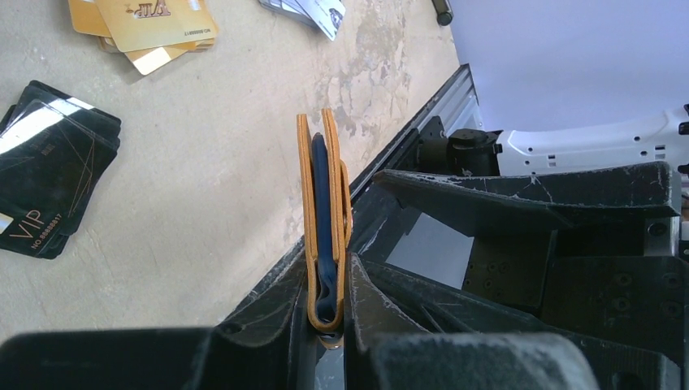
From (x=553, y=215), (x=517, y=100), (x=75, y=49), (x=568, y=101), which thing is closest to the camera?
(x=553, y=215)

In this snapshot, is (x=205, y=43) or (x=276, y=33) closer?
(x=205, y=43)

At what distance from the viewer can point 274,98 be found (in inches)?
15.21

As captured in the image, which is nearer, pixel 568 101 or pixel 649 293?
pixel 649 293

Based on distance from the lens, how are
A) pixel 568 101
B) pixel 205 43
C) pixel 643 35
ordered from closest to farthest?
1. pixel 205 43
2. pixel 643 35
3. pixel 568 101

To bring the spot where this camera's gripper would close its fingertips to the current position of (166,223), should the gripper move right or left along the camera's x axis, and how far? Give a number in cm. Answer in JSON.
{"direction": "left", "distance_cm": 15.2}

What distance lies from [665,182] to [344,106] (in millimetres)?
384

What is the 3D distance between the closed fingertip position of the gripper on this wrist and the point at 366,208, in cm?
35.7

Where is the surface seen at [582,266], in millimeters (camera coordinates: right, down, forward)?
(103, 30, 153)

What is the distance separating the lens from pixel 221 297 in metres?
0.343

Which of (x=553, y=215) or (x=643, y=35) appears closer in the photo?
(x=553, y=215)

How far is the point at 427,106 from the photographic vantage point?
2.103 ft

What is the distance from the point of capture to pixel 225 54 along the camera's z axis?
0.341m

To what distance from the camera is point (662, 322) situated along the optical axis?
0.398 feet

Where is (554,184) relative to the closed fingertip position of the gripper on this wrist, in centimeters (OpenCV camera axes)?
(10.0, -3.1, 0.8)

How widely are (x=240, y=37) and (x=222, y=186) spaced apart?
15.3 cm

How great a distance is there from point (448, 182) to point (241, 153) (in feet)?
0.823

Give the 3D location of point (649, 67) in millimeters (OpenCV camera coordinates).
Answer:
(513, -223, 591)

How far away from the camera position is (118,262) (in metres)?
0.276

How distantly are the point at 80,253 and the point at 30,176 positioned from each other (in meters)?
0.068

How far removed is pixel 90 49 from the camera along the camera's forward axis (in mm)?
260

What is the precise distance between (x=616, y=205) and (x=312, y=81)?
0.360 metres

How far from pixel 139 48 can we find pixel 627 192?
32.2 cm

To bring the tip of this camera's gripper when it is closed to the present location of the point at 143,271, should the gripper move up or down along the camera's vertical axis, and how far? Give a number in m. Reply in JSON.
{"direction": "down", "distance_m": 0.037}

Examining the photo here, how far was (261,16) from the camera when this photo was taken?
0.372m

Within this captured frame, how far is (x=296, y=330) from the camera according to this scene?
69 millimetres

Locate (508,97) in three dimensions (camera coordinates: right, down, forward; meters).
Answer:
(0.344, -0.220, 0.755)
